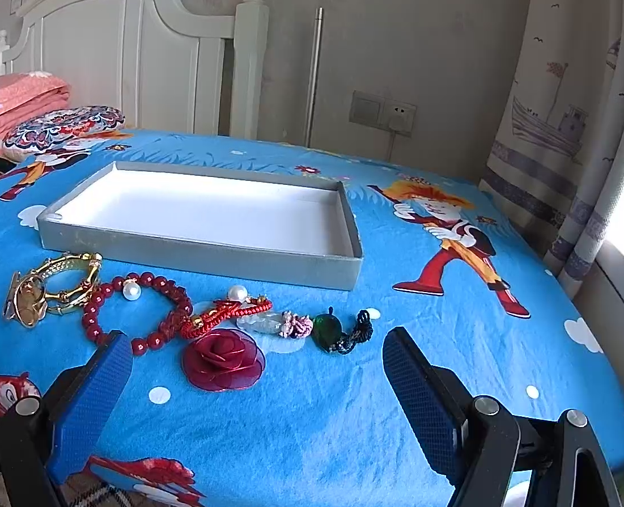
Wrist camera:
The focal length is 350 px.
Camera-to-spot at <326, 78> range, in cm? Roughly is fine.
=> 88 cm
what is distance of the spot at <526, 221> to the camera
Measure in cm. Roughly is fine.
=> 57 cm
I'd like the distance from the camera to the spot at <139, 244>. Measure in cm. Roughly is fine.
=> 26 cm
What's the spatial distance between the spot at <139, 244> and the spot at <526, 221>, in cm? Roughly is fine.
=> 63 cm
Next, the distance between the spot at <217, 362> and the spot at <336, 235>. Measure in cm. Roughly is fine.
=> 21 cm
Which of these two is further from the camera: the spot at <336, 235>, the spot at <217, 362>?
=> the spot at <336, 235>
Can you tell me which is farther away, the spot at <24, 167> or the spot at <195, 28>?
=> the spot at <195, 28>
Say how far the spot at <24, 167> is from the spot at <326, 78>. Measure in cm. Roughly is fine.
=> 77 cm
